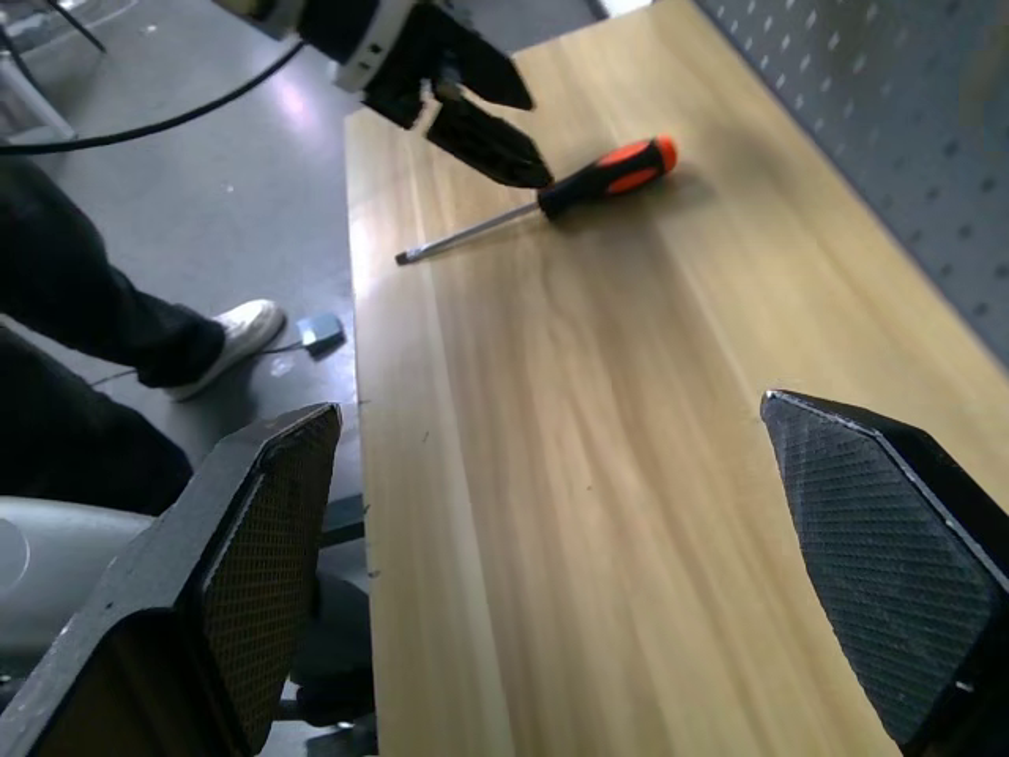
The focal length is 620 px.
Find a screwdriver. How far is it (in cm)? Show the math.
Pixel: (632, 166)
Opposite edges: (396, 261), (674, 150)
Apparent span = sqrt((674 - 396)^2 + (261 - 150)^2) = 299 px
True span ≈ 18.0 cm
Depth = focal length * true span / apparent span = 620 * 18.0 / 299 = 37.3 cm
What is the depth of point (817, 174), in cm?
34.5
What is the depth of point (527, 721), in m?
0.234
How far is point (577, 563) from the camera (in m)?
0.262
